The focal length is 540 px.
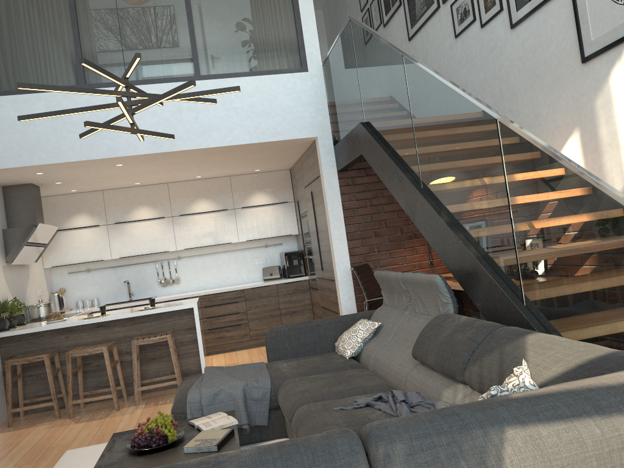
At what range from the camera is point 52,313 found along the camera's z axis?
217 inches

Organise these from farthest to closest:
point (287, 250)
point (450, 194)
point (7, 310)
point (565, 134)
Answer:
point (287, 250)
point (7, 310)
point (565, 134)
point (450, 194)

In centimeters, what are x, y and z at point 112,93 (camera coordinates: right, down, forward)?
(-105, -74, 284)

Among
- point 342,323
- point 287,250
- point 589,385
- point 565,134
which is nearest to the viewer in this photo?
point 589,385

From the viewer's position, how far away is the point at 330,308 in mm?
6282

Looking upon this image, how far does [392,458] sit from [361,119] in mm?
3844

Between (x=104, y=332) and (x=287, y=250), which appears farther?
(x=287, y=250)

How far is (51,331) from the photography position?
5387 mm

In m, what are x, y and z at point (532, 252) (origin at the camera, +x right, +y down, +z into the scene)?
(1.03, 0.09, 2.52)

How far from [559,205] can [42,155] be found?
15.6 feet

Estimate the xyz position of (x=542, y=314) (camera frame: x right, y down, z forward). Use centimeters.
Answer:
(107, 38, 251)

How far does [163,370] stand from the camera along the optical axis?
219 inches

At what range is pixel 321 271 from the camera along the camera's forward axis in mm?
6526

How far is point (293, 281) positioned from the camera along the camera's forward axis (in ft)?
24.4

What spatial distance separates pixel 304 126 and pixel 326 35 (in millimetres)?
5023

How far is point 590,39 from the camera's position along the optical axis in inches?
140

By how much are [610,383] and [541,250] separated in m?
1.03

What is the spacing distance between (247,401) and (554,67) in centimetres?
321

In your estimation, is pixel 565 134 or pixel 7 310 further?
pixel 7 310

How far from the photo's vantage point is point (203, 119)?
218 inches

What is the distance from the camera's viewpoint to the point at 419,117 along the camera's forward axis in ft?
11.8

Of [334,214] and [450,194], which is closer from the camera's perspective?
[450,194]

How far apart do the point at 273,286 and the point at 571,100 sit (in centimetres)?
460
